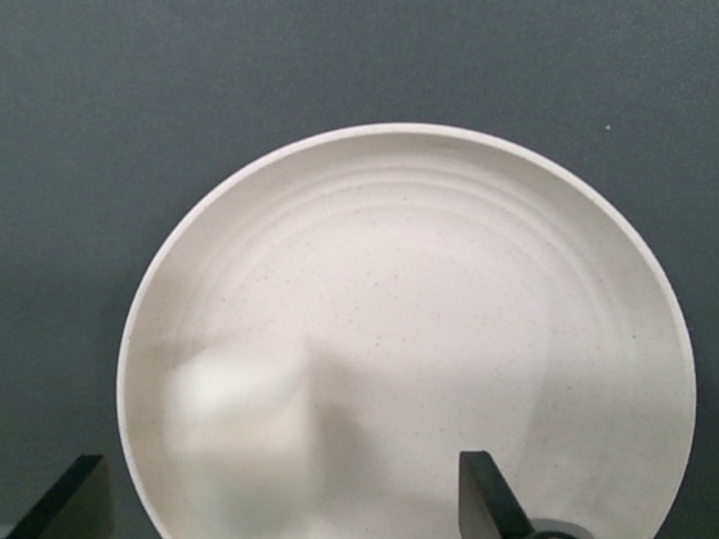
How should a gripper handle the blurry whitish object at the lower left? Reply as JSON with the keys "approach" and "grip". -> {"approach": "come down slowly from above with the jaws open on either side of it", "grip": "close gently, since its firmness is unclear"}
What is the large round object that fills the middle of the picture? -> A plate
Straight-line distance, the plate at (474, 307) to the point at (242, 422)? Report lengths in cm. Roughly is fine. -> 10
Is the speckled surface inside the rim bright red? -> No, it's off-white.
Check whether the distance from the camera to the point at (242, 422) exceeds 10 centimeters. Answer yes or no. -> yes
